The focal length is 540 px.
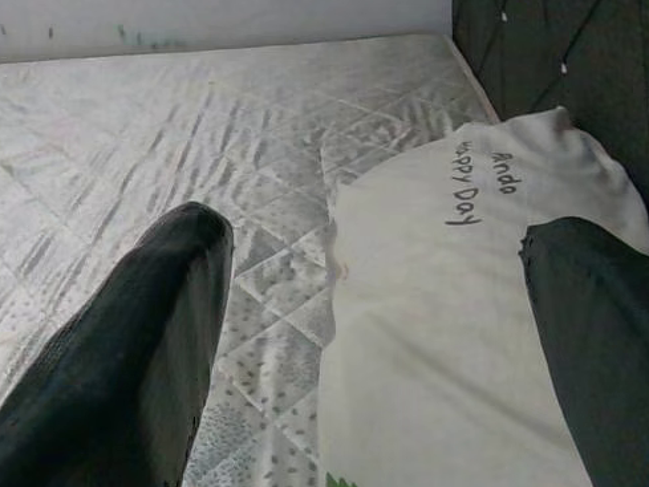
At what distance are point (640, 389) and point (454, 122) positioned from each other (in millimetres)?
950

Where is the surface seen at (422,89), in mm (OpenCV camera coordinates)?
(199, -311, 1077)

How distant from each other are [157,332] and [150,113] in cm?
112.4

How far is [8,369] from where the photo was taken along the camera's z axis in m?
0.614

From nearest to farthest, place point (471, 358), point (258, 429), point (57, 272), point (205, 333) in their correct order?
point (205, 333), point (471, 358), point (258, 429), point (57, 272)

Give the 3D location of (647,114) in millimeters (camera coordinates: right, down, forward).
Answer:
(302, -120, 494)

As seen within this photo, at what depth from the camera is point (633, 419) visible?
0.071 m

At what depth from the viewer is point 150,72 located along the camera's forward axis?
128.5 centimetres

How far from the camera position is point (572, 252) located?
8.7 centimetres

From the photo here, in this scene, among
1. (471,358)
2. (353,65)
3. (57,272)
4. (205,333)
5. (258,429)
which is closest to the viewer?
(205,333)

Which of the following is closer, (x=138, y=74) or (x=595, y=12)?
(x=595, y=12)

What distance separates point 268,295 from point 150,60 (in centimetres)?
92.5

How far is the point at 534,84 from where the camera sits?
0.765m

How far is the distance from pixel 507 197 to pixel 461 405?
0.212m

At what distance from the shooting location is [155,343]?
0.215 ft

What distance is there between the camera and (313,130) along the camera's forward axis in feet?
3.238

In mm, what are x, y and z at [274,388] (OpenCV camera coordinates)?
(-52, 149, 571)

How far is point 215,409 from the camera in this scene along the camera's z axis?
55.5 cm

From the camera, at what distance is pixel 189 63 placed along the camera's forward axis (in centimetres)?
131.2

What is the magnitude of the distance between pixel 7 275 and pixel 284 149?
18.09 inches

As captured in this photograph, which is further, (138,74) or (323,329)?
(138,74)

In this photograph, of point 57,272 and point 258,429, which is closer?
point 258,429
